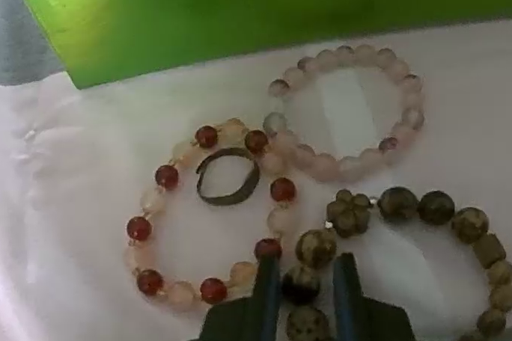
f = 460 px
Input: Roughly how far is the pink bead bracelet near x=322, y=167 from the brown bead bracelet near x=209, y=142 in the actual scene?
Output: 0.039 meters
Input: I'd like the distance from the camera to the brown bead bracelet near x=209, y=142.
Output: 0.151 meters
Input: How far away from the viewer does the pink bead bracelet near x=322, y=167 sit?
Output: 0.145 meters
